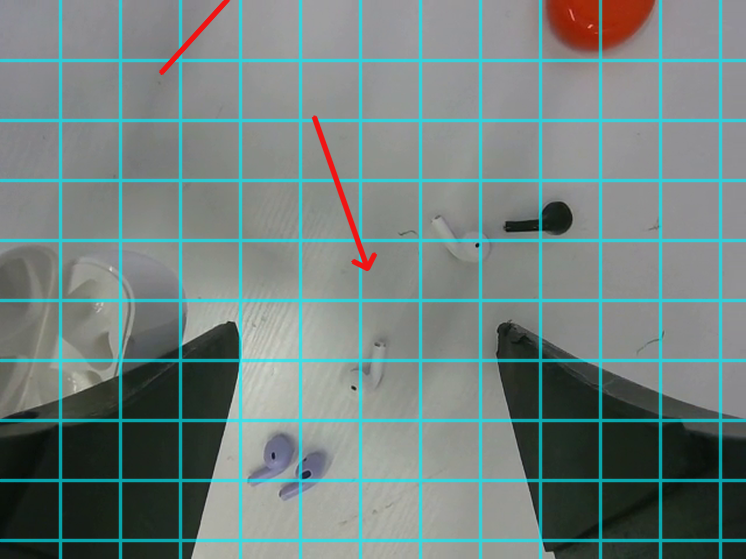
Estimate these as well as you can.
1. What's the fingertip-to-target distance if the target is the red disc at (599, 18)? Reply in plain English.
The Euclidean distance from the gripper fingertips to the red disc at (599, 18) is 7.4 inches.
